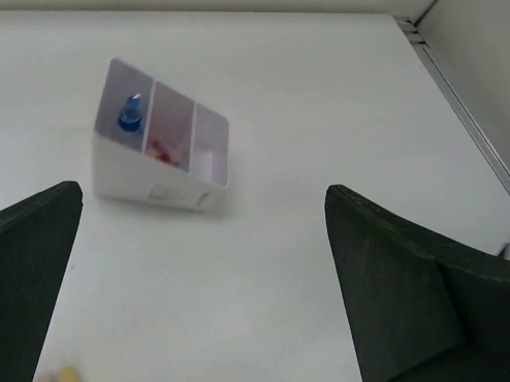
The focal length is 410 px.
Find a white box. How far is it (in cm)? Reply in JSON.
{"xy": [129, 174], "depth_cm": 41.1}
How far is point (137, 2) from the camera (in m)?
0.621
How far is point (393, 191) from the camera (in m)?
0.593
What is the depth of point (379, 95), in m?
0.699
